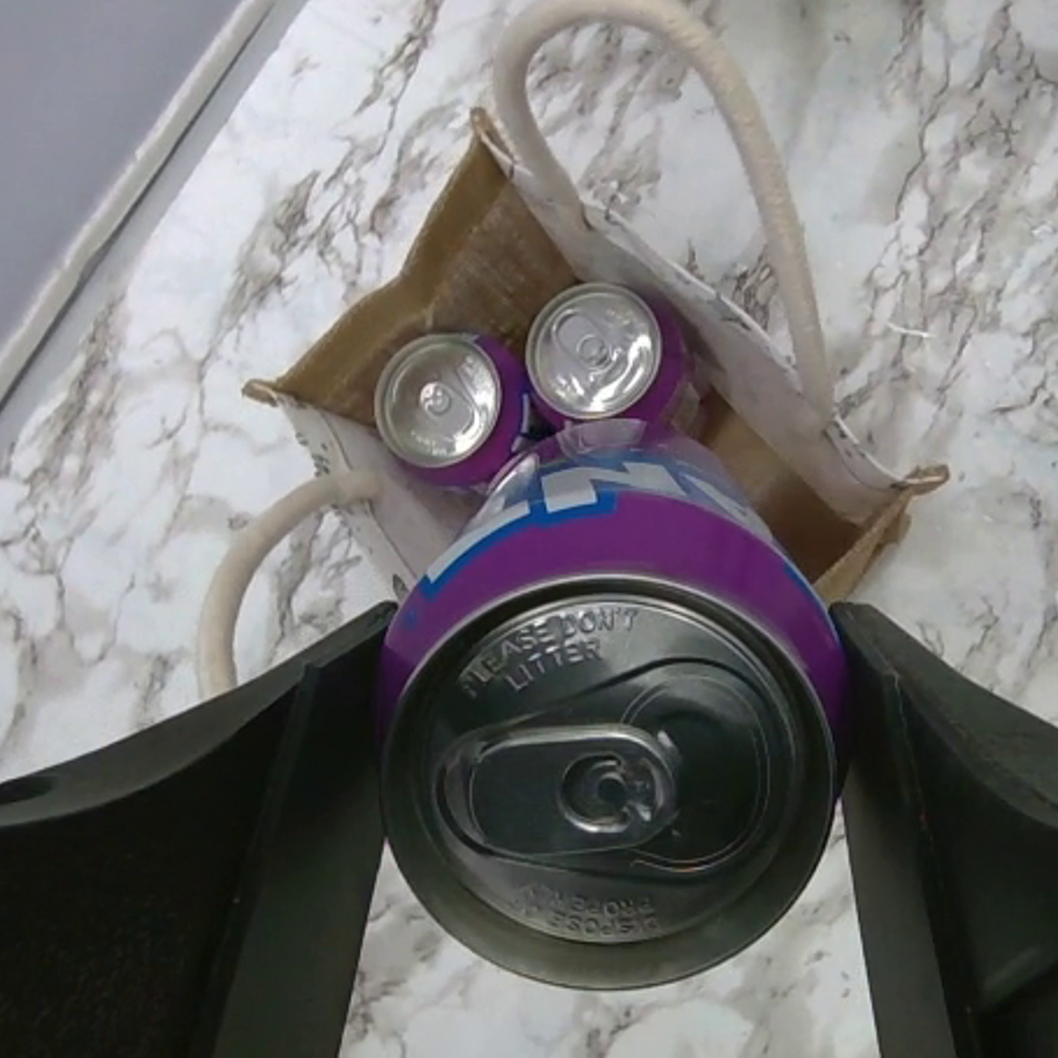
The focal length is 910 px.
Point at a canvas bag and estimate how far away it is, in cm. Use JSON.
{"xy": [510, 233], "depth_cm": 37.5}
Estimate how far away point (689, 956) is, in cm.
12.1
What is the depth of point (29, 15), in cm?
46.0
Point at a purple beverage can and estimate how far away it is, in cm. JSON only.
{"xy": [615, 663], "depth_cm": 11.3}
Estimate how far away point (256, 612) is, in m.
0.497
